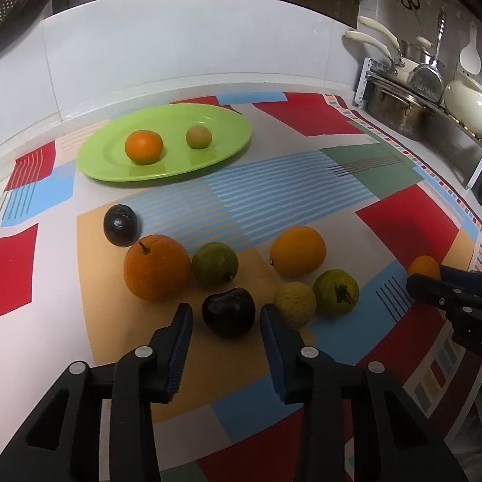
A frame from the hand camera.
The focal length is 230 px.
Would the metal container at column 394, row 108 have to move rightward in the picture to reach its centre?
no

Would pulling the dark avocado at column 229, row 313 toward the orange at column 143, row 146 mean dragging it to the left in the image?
yes

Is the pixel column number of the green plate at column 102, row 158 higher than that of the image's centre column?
no

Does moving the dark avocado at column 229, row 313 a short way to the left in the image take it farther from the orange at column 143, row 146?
no

